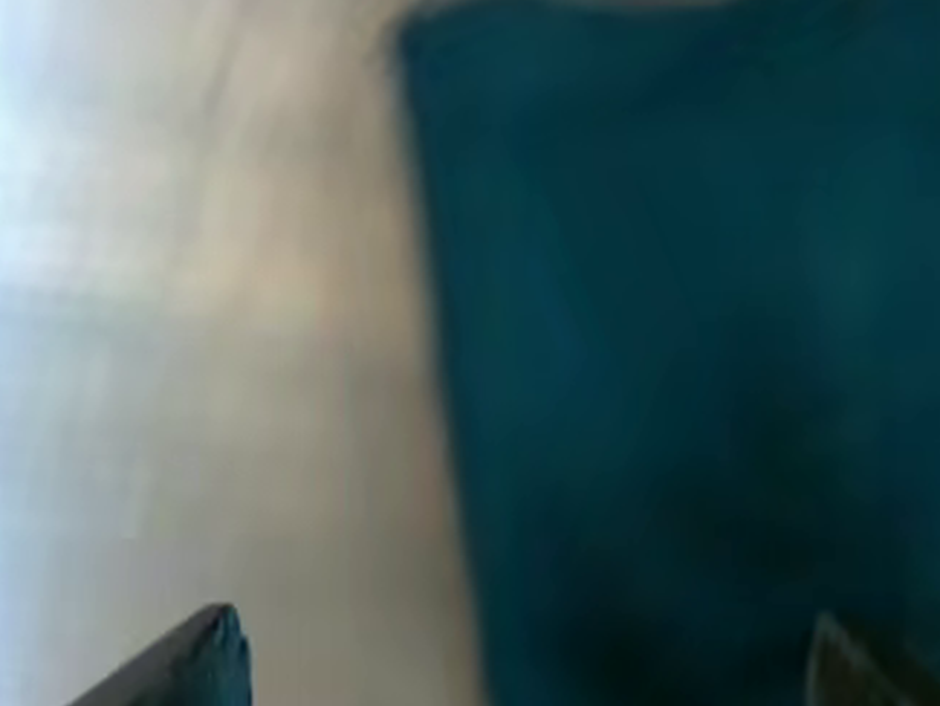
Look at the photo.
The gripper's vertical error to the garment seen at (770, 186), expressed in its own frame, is 0.025 m down.
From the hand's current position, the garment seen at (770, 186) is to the right.
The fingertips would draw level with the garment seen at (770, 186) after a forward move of 0.230 m.
